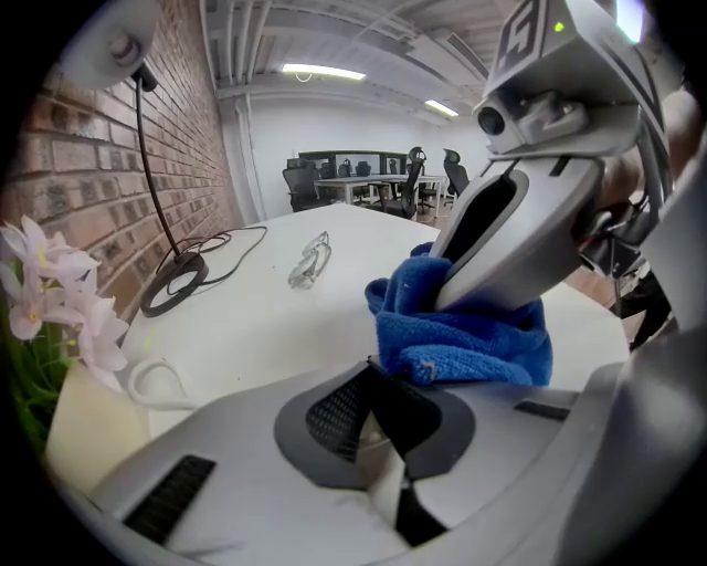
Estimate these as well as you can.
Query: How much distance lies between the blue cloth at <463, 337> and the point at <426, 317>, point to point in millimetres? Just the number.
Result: 18
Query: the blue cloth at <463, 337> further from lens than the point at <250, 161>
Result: no
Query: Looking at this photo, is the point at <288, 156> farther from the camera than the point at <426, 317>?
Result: yes
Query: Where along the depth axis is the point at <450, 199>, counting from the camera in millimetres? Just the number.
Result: 3754
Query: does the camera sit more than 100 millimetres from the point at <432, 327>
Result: no
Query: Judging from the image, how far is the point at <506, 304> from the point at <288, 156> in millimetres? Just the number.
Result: 3886
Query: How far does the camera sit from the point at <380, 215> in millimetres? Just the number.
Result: 443
